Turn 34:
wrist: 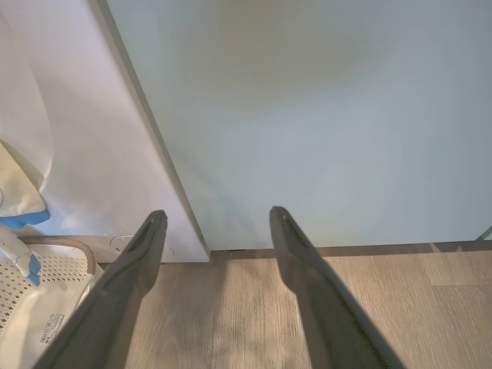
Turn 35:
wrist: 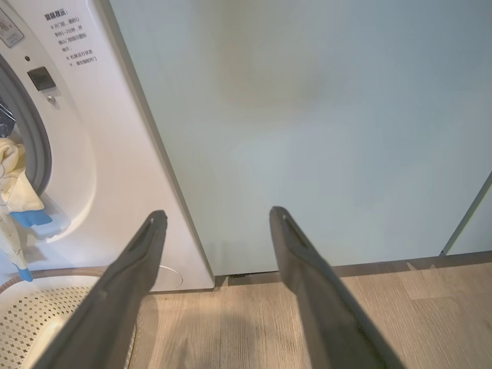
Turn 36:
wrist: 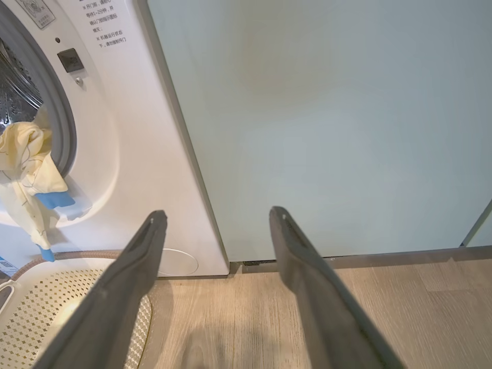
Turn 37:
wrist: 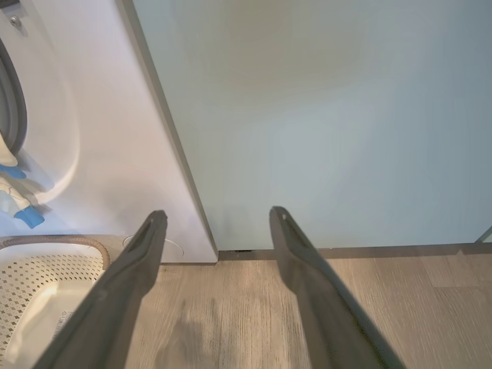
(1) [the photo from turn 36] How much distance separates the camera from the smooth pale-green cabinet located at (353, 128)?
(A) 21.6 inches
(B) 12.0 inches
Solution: (B) 12.0 inches
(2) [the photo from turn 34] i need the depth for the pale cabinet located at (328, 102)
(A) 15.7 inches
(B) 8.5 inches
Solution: (B) 8.5 inches
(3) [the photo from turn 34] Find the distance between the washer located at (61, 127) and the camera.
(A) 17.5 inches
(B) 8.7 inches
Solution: (B) 8.7 inches
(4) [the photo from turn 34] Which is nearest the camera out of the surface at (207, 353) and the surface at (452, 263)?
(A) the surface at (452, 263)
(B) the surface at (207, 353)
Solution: (B) the surface at (207, 353)
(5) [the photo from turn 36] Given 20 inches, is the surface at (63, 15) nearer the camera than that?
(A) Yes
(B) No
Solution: (A) Yes
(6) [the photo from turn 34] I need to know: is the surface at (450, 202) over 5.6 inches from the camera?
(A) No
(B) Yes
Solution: (B) Yes
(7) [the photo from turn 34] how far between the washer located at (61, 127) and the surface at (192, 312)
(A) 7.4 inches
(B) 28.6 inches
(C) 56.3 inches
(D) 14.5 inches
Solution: (D) 14.5 inches
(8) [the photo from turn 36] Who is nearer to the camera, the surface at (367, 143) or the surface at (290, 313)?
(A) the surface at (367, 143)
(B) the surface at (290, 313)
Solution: (A) the surface at (367, 143)
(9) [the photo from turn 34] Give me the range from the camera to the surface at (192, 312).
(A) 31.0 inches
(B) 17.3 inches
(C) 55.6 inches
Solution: (B) 17.3 inches
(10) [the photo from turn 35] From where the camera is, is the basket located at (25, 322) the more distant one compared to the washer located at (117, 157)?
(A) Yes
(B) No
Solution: (A) Yes
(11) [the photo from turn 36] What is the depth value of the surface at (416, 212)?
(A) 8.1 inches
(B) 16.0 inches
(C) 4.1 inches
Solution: (B) 16.0 inches
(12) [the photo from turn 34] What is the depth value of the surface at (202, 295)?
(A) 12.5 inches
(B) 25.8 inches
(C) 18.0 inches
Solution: (C) 18.0 inches
